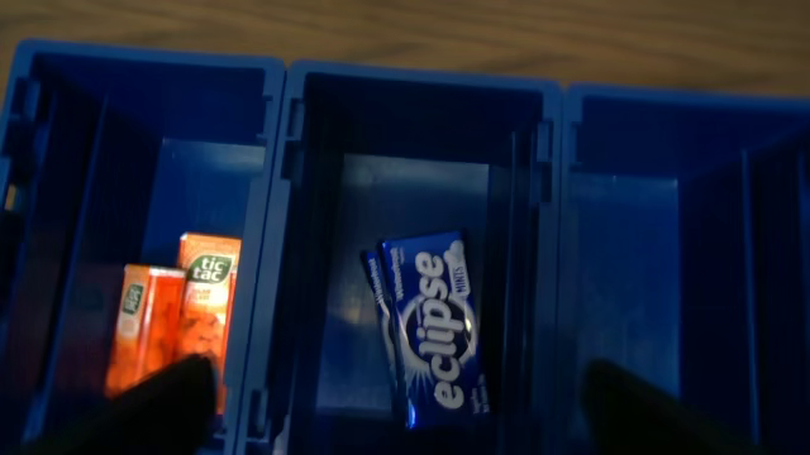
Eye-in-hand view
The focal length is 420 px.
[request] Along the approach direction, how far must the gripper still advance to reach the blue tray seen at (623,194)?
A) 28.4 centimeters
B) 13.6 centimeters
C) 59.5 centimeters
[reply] B) 13.6 centimeters
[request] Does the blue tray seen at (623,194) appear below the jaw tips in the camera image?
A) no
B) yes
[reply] A) no
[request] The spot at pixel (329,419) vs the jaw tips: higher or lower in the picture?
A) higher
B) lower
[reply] B) lower
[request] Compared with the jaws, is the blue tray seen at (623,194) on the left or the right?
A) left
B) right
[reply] B) right
